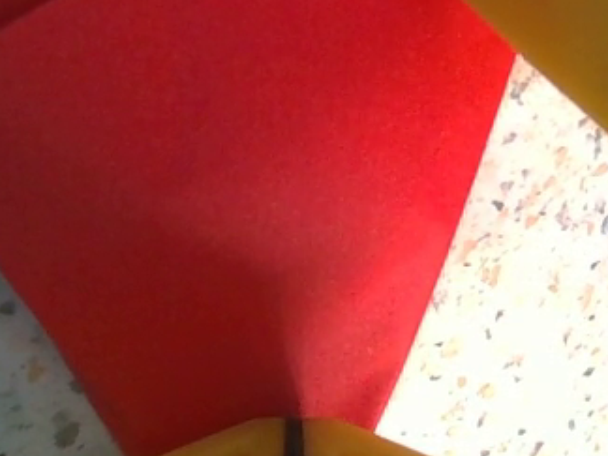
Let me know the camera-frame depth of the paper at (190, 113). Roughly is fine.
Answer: 7 cm
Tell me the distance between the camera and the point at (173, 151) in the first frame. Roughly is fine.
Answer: 7 cm
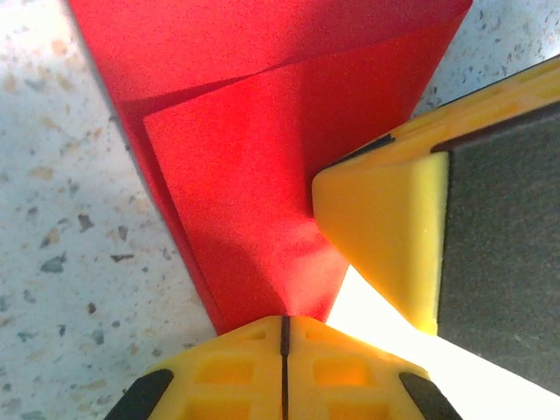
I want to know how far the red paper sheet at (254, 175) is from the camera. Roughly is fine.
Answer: 8 cm
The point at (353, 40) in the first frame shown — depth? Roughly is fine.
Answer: 8 cm
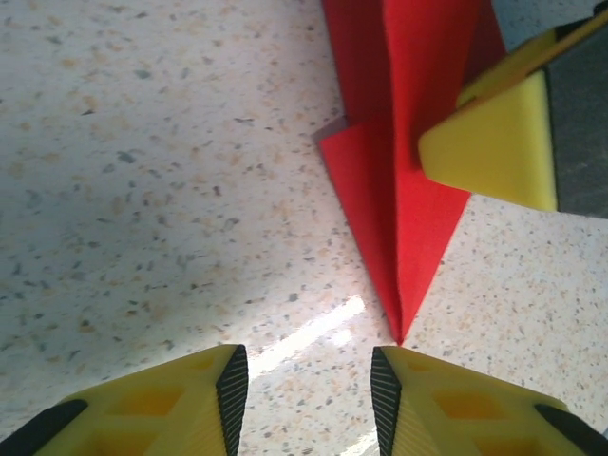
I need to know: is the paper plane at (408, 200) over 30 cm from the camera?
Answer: nope
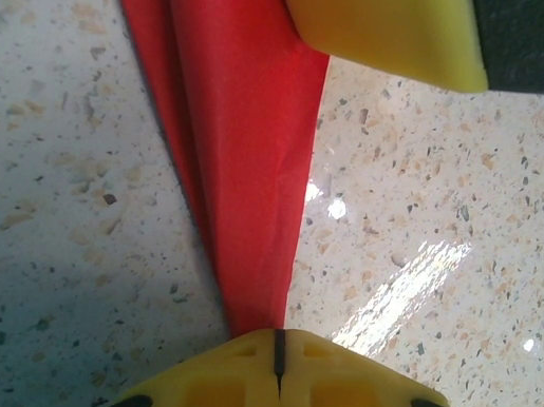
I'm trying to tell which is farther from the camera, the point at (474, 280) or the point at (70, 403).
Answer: the point at (474, 280)
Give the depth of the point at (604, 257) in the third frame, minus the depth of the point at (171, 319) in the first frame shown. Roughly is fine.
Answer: 16 cm
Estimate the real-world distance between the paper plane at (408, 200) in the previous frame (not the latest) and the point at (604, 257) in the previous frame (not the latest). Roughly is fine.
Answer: 19 cm
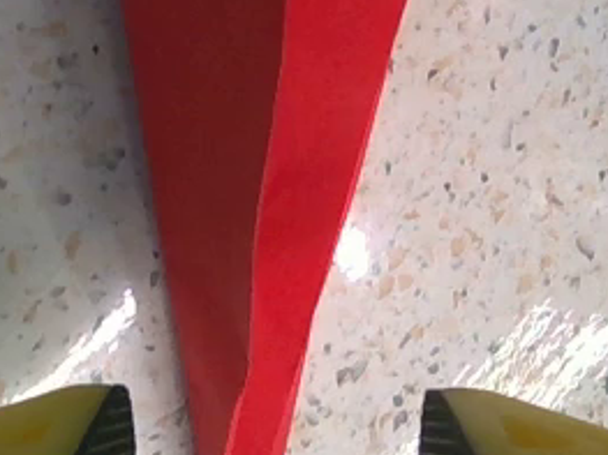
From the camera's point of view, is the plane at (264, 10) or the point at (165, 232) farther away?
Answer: the point at (165, 232)
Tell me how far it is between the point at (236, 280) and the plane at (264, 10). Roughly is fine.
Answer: 4 cm
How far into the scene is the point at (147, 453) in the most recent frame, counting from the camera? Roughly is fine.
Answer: 14 cm
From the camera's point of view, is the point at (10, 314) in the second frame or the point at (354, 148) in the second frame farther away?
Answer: the point at (354, 148) in the second frame
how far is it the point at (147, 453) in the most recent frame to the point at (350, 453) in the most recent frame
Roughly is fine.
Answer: 4 cm
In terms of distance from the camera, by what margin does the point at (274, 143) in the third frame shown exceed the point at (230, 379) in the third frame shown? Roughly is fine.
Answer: 6 cm
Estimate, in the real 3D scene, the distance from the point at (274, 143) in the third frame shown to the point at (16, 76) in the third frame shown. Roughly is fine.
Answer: 8 cm
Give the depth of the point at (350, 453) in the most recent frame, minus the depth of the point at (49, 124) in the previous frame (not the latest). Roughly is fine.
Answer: 9 cm
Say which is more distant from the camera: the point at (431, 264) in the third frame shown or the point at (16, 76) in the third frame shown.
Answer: the point at (431, 264) in the third frame shown
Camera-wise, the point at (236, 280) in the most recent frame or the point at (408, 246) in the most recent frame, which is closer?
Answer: the point at (236, 280) in the most recent frame
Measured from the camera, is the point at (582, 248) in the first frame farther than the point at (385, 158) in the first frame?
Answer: yep
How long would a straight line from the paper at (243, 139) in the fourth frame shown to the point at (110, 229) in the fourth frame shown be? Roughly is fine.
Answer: 3 cm
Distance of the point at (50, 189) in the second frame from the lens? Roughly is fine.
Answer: 6 cm
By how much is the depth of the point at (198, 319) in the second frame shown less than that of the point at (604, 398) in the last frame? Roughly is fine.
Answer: 11 cm
